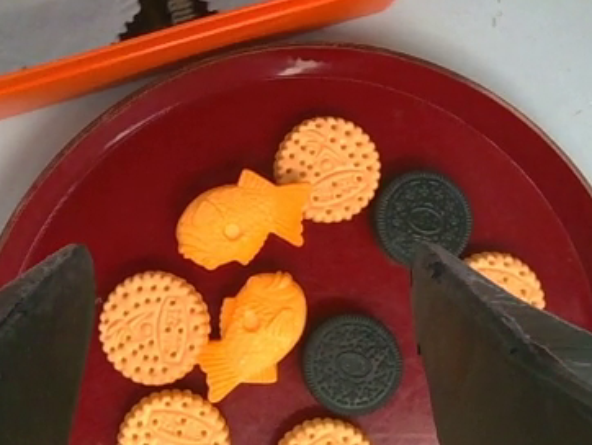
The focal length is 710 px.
After the wrist spins the camera half a turn around its viewing axis, where would the tan disc near column 175, row 436 be relative to the black disc near column 354, row 365: left or right?

right

To centre the plate near column 200, row 128 by extending the frame, which side should I extend, left or right?

left

To drag a selection box from the center of the tan disc near column 175, row 436 to the center of the black disc near column 354, row 365 in top-origin pixel coordinates, would the y displacement be negative or positive?

negative

Should a rope on the tan disc near column 175, row 436 be pulled rightwards to centre it in the frame?

yes

